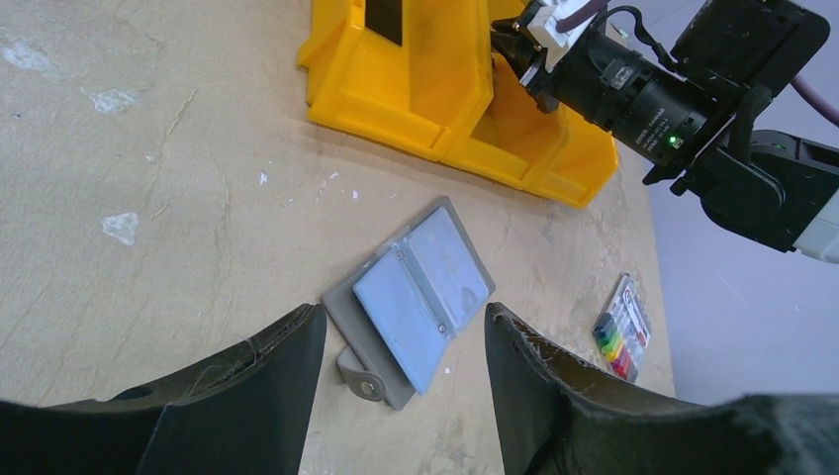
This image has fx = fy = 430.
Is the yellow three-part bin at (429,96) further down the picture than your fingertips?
No.

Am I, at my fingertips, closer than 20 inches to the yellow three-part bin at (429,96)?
Yes.

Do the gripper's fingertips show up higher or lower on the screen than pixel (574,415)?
Higher.

